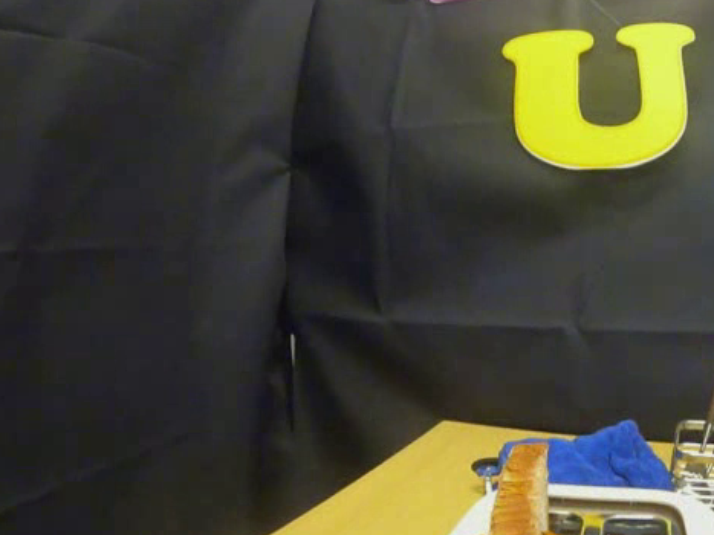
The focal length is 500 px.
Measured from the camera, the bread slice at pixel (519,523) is 11.5 cm away.
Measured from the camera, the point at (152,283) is 80.9 cm away.
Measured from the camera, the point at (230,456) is 89.8 cm away.
